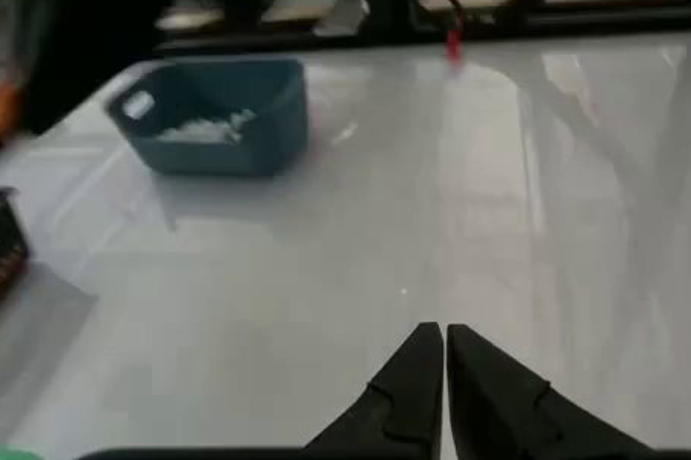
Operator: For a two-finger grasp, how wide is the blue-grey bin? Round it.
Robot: 15 cm
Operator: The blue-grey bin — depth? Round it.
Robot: 45 cm
